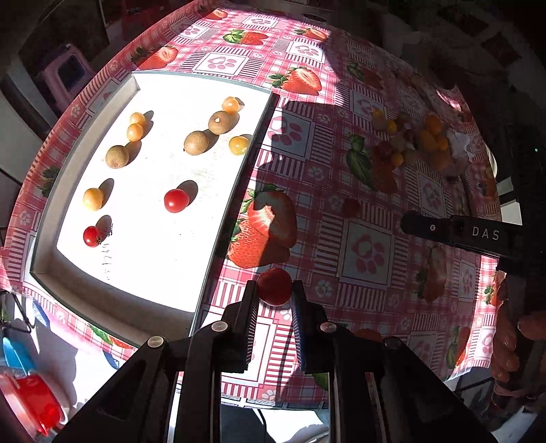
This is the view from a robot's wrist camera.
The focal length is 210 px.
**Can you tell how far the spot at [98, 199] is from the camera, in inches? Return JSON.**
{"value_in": 6.2}

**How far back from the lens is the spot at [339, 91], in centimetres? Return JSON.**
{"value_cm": 27.7}

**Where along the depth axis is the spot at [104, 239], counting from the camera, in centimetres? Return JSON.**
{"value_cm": 16.3}

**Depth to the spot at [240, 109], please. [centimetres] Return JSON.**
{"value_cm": 22.8}

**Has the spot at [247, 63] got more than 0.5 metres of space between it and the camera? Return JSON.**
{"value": false}

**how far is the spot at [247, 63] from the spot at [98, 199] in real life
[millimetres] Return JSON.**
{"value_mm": 290}

